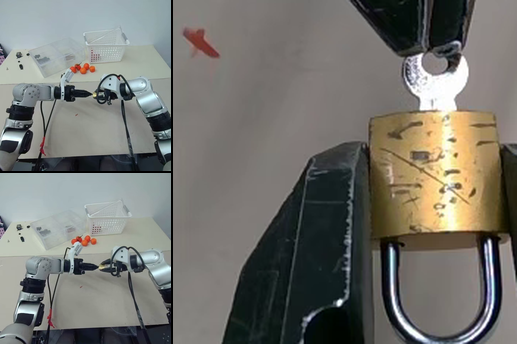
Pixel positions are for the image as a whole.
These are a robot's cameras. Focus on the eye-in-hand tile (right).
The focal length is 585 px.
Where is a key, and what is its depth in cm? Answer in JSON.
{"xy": [435, 81], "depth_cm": 10.7}
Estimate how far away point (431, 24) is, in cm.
10.4
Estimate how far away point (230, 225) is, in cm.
18.4
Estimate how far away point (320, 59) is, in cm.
21.9
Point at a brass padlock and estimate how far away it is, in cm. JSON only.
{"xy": [435, 178], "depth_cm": 9.4}
